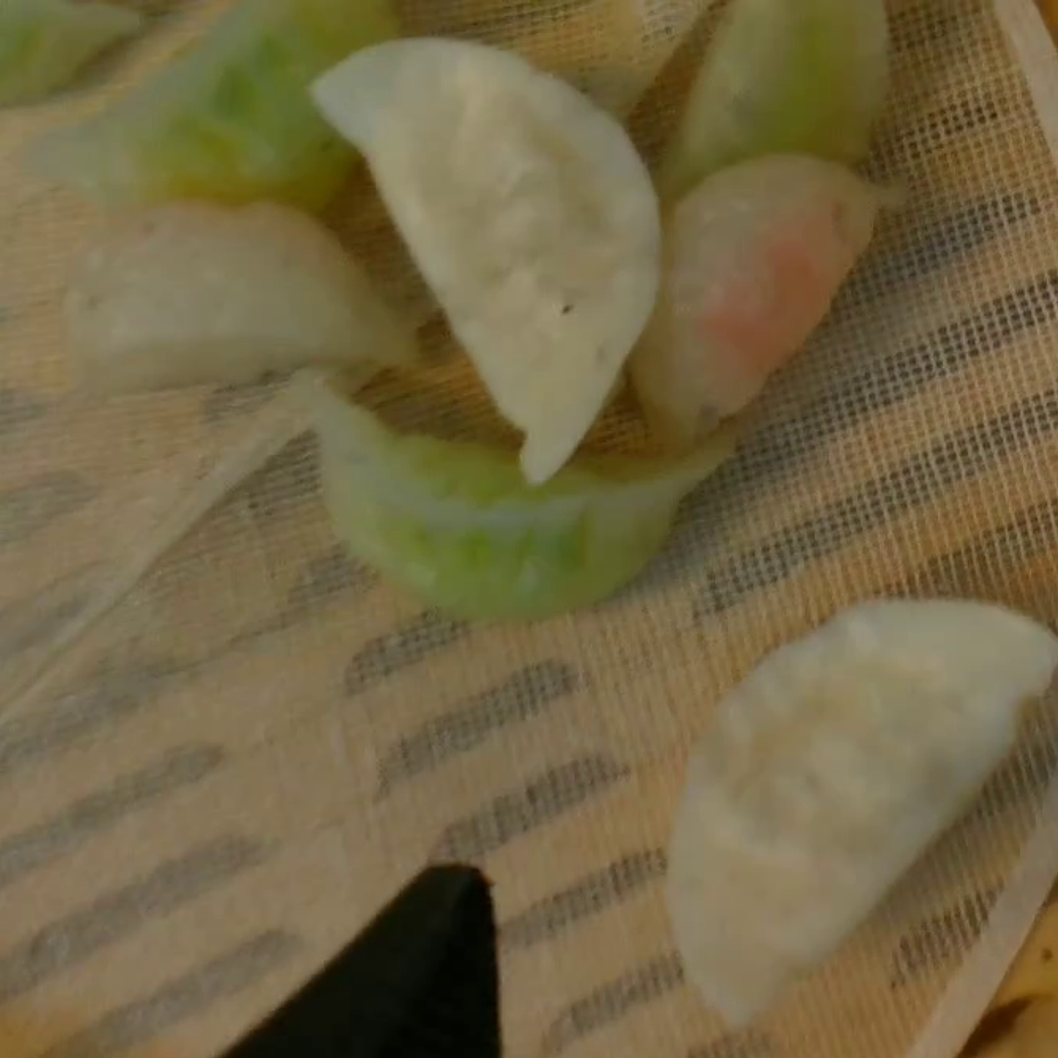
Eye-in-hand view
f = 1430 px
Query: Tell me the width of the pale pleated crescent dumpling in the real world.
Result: 3.4 cm.
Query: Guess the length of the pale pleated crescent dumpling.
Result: 6.3 cm.
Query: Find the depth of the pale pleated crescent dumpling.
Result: 19.3 cm.
